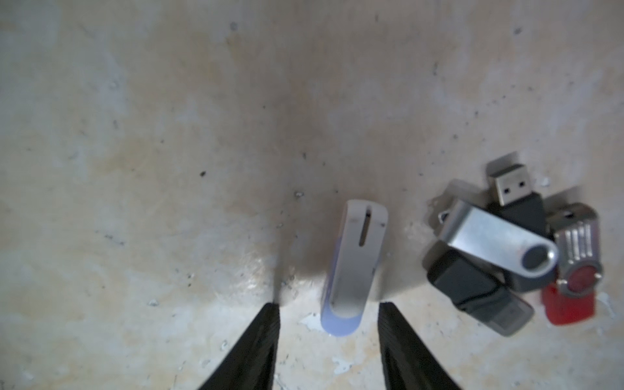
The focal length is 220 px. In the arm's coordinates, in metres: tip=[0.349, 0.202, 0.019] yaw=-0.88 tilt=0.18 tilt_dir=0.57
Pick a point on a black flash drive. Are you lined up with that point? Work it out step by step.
Black flash drive: at (477, 293)
Spot straight below the gripper: (319, 311)
Offset right in the picture ~ 0.069 m
Offset up in the picture ~ 0.009 m
Picture right, in the arm's axes = (cos(yaw), sin(yaw)) = (cos(-0.88), sin(-0.88)) = (0.637, -0.771)
Picture up, in the arm's axes = (-sin(yaw), cos(yaw)) = (0.771, 0.637)
Move = offset right * picture right + offset up * picture up = 0.069 * (0.637, -0.771) + 0.009 * (0.771, 0.637) = (0.051, -0.047) m
Target = tip + move = (0.349, 0.202) + (0.051, -0.047) = (0.400, 0.155) m
Length of the move = sqrt(0.051**2 + (-0.047)**2) = 0.069 m
Lined up (within 0.02 m)? 0.069 >= 0.02, so no
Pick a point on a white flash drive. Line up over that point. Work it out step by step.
White flash drive: at (365, 215)
Spot straight below the gripper: (319, 311)
Offset right in the picture ~ 0.018 m
Offset up in the picture ~ 0.042 m
Picture right, in the arm's axes = (cos(yaw), sin(yaw)) = (cos(-0.88), sin(-0.88)) = (0.637, -0.771)
Picture up, in the arm's axes = (-sin(yaw), cos(yaw)) = (0.771, 0.637)
Move = offset right * picture right + offset up * picture up = 0.018 * (0.637, -0.771) + 0.042 * (0.771, 0.637) = (0.044, 0.013) m
Target = tip + move = (0.349, 0.202) + (0.044, 0.013) = (0.393, 0.215) m
Length of the move = sqrt(0.044**2 + 0.013**2) = 0.046 m
Lined up before moving (within 0.02 m)? 0.046 >= 0.02, so no
